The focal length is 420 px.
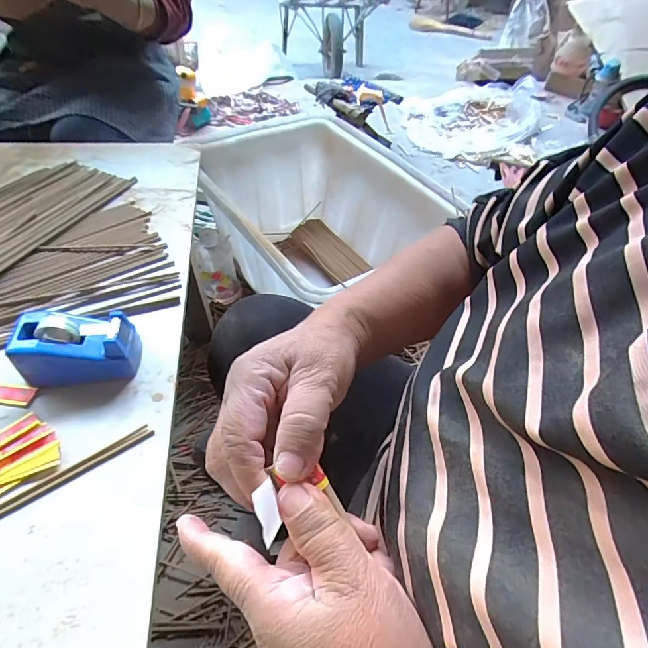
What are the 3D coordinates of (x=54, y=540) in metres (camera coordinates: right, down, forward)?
(-0.203, 0.164, 0.315)

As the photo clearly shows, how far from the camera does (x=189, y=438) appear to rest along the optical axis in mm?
820

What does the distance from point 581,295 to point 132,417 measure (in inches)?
14.32

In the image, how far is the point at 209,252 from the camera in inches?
39.90

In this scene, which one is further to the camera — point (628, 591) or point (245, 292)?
point (245, 292)

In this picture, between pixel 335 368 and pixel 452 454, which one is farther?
pixel 335 368

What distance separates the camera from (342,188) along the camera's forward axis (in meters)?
0.960

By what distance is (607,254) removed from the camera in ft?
0.570

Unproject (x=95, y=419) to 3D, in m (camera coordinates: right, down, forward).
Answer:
(-0.207, 0.087, 0.378)

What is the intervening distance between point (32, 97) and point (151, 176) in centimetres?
33.3

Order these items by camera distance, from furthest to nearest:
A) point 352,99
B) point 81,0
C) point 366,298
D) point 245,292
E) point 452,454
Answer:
1. point 352,99
2. point 245,292
3. point 81,0
4. point 366,298
5. point 452,454

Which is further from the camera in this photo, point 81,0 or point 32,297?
point 81,0

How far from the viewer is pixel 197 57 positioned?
6.208 ft

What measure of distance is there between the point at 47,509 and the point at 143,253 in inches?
12.01

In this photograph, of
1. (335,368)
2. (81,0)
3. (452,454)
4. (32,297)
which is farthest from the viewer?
(81,0)

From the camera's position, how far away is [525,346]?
0.184 m

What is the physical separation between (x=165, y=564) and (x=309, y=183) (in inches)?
34.93

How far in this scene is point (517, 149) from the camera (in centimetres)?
163.1

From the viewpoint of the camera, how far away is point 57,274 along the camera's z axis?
0.487m

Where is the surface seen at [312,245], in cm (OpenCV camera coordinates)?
(-3.1, -20.9, 111.3)

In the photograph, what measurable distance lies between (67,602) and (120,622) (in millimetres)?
40

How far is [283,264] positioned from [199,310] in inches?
10.28

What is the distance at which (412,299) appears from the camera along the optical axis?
0.299 m
